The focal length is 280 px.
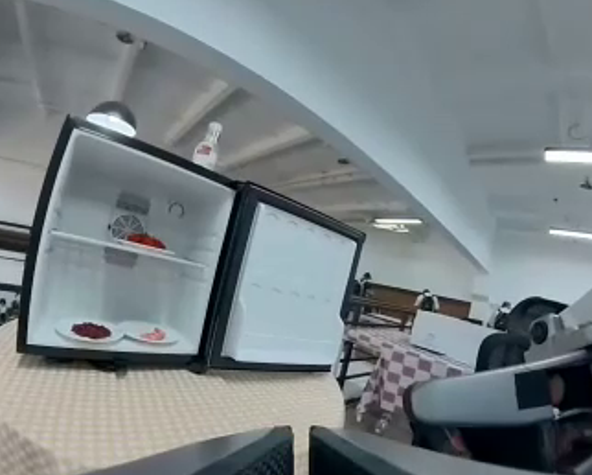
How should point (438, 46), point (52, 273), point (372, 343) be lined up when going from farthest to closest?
point (438, 46) → point (372, 343) → point (52, 273)

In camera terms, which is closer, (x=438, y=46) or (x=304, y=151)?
(x=438, y=46)

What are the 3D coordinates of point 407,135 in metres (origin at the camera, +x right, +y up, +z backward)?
(1.121, 1.068, -2.721)

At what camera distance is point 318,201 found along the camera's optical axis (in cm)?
542.7

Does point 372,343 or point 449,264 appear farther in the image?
point 449,264

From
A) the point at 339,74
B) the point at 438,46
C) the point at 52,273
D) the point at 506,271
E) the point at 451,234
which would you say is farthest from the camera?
the point at 506,271

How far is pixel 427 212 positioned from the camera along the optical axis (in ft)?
10.343

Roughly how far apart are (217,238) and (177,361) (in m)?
0.320

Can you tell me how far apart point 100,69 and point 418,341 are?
4697mm

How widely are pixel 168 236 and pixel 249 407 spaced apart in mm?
525

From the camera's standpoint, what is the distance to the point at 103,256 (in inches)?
25.78

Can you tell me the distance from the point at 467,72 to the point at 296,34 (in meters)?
1.989

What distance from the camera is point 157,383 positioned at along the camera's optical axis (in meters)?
0.510

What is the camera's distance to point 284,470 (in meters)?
0.081

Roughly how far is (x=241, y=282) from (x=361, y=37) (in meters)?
2.556

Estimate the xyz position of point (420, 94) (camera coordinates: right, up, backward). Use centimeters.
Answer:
(136.3, 163.4, -288.4)

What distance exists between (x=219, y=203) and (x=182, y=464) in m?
0.673

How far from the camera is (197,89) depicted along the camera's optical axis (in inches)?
143.86

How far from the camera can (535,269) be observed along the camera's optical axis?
4.733 metres

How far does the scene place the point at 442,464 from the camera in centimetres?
6.1

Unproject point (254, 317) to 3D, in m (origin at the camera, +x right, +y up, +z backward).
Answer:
(-0.101, -0.193, -0.648)

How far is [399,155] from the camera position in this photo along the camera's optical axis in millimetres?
2643

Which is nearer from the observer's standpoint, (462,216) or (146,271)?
(146,271)
